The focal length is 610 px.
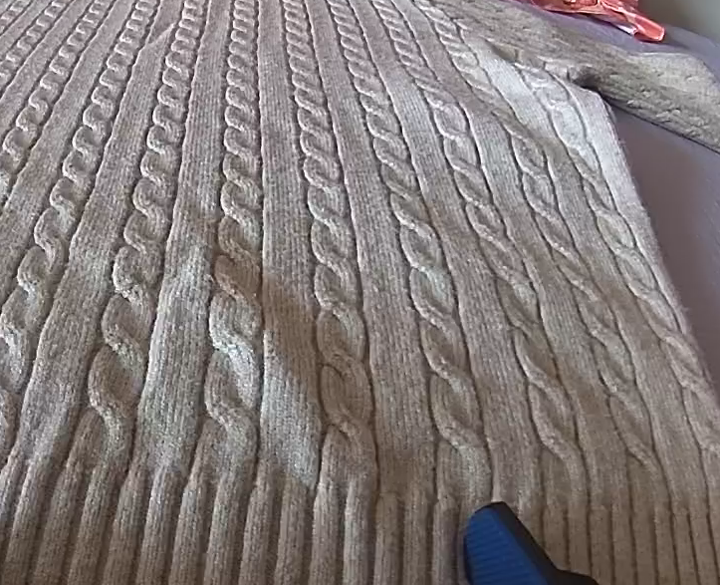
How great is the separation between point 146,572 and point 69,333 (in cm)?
5.8

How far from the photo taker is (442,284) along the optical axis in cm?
15.7

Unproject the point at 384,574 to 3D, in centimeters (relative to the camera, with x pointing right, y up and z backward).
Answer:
(0.6, -5.0, -10.3)

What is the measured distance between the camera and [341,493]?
112 millimetres

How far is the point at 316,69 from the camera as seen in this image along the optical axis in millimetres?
241

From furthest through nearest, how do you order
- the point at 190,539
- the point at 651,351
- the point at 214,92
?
the point at 214,92 > the point at 651,351 > the point at 190,539

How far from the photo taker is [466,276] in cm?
16.1

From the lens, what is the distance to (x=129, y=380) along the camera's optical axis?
11.9cm

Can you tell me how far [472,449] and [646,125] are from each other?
268mm

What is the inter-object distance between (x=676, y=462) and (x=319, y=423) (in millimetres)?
88

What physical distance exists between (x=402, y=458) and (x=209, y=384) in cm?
4.2

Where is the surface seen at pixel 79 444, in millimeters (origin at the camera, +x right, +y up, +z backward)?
(-53, -29, -106)

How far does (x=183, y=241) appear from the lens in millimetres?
151

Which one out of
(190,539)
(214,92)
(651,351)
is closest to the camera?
(190,539)

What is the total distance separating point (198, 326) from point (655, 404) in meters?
0.115

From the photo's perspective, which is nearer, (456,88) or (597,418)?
(597,418)

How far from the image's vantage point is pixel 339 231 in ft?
0.541

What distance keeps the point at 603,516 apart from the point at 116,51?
24.4cm

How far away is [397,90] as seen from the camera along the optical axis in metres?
0.238

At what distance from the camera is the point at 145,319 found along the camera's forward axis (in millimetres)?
131

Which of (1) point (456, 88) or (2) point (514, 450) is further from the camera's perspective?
(1) point (456, 88)

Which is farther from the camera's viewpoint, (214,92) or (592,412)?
(214,92)

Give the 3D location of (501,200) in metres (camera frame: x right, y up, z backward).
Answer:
(0.046, 0.029, -0.191)
